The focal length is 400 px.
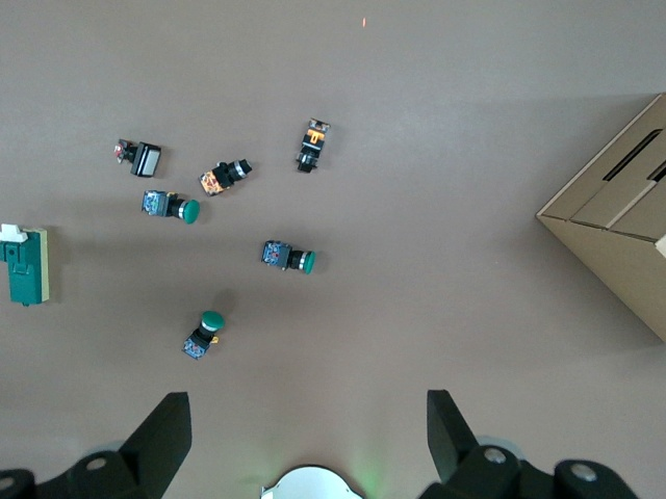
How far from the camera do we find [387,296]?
655 mm

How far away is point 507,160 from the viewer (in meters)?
0.60

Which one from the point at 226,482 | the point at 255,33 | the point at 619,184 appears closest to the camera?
the point at 619,184

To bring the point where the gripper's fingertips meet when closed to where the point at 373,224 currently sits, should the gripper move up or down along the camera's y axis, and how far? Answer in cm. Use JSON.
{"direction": "up", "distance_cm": 10.2}

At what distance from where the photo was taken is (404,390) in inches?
27.00

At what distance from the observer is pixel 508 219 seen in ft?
2.04

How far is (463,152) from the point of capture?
60.5 centimetres

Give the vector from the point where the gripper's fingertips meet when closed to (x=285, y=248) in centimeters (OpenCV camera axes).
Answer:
(-6.6, -6.3, 45.5)

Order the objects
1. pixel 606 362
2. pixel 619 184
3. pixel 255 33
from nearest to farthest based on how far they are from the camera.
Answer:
pixel 619 184 → pixel 255 33 → pixel 606 362

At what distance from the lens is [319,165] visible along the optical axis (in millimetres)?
618

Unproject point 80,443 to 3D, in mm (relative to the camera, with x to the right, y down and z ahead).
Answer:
(-469, 354, 733)

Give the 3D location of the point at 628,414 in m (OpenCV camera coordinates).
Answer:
(0.497, 0.278, 0.678)

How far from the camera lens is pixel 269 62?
0.59 m

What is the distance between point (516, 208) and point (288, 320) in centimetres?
40.3

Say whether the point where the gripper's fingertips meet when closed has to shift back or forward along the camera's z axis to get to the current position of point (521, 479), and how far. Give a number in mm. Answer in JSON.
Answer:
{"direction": "back", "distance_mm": 66}

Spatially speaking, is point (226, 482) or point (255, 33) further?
point (226, 482)

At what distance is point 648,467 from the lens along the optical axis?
69.5 centimetres

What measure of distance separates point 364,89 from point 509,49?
0.21 metres

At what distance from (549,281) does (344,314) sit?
332mm

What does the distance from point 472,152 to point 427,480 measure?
22.65 inches

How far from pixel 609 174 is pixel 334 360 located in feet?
1.60

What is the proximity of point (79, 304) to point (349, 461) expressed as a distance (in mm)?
542

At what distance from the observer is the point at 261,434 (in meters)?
0.71

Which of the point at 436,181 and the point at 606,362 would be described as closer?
the point at 436,181

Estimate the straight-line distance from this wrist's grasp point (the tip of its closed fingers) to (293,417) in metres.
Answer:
0.59

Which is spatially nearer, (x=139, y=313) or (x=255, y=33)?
(x=255, y=33)

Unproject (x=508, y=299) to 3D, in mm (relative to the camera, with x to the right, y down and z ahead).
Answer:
(279, 79, 647)
